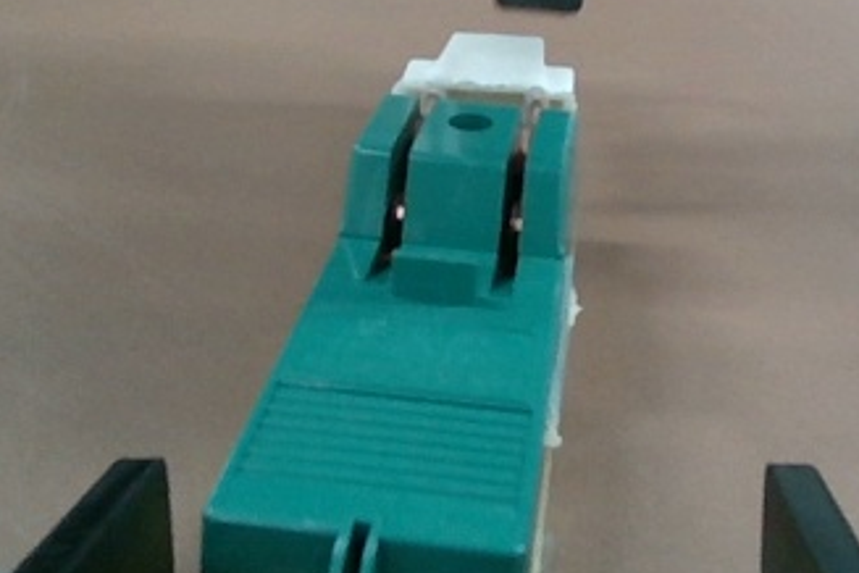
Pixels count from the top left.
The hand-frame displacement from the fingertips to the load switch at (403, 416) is 0.008m left, 0.023m up and 0.014m back.
